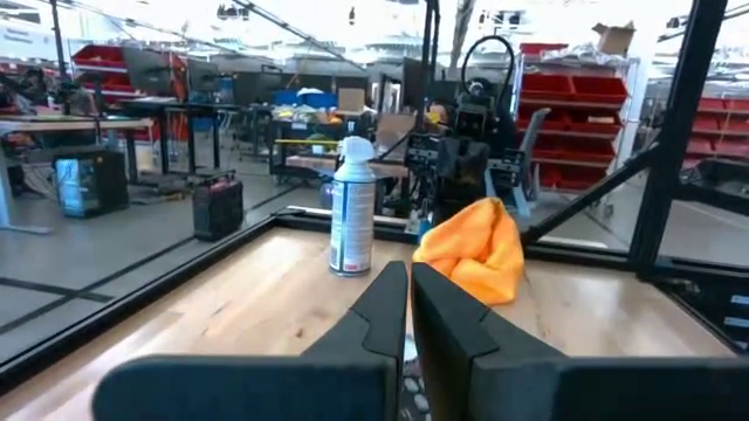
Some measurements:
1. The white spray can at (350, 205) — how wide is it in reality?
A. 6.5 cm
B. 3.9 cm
A
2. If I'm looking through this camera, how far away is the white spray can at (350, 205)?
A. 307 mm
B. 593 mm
B
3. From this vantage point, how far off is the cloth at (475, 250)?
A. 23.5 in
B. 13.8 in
A
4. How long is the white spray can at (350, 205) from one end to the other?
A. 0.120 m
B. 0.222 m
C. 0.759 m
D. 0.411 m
B
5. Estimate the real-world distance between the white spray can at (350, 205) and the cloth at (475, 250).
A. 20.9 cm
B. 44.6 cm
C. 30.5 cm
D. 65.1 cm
A
